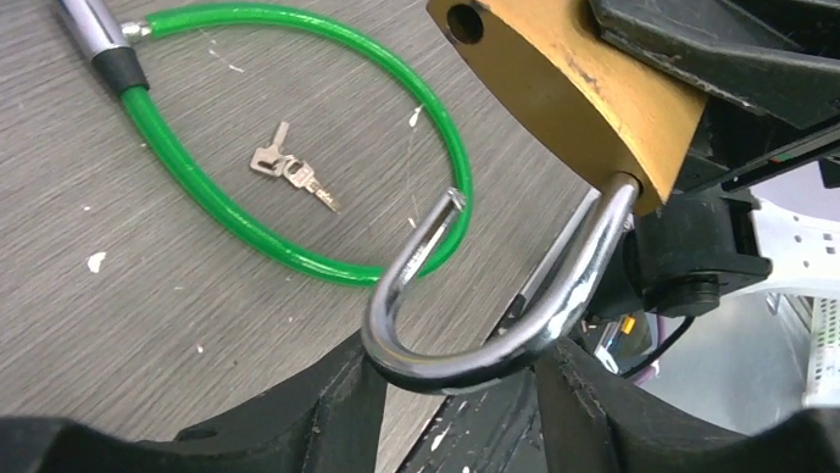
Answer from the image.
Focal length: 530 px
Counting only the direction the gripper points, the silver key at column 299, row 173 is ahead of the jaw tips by 173 mm.
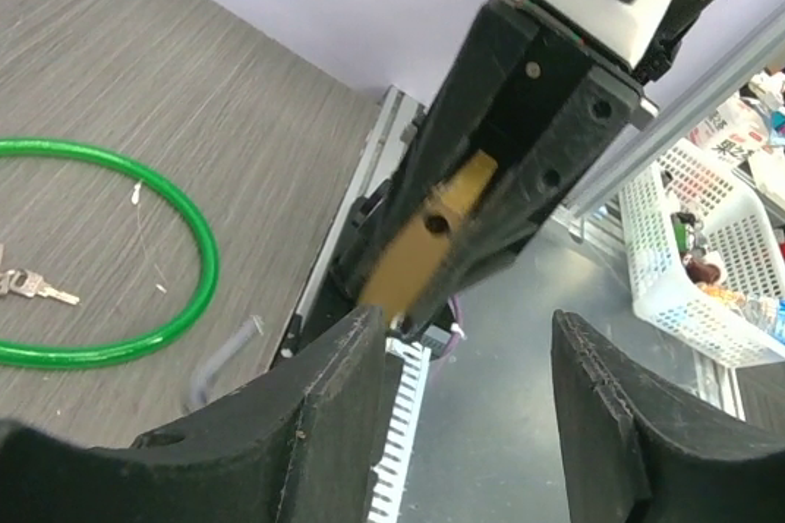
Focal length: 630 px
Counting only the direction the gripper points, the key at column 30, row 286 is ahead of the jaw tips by 161 mm.
